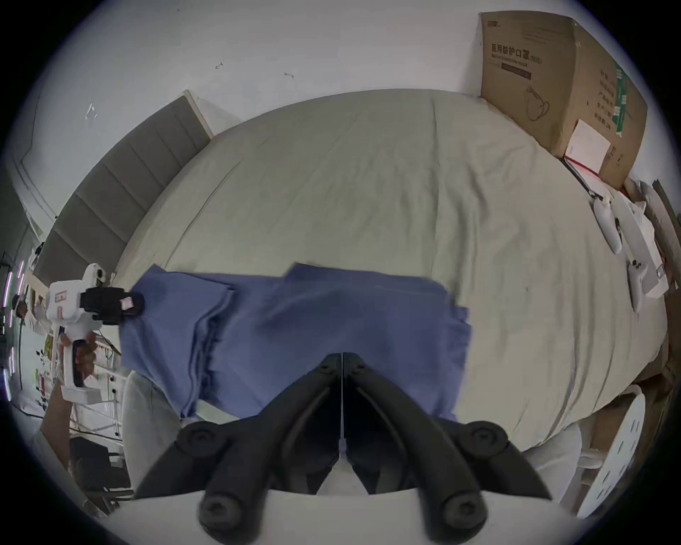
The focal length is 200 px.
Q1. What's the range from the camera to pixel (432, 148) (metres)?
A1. 0.323 metres, roughly.

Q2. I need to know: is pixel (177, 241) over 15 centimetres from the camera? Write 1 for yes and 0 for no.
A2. 1

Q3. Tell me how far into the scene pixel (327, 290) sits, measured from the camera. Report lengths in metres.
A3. About 0.213 metres.

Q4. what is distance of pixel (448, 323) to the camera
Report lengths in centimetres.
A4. 17.0 centimetres.

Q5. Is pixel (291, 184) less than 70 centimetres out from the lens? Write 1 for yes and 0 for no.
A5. 1

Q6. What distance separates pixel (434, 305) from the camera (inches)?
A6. About 7.2 inches.

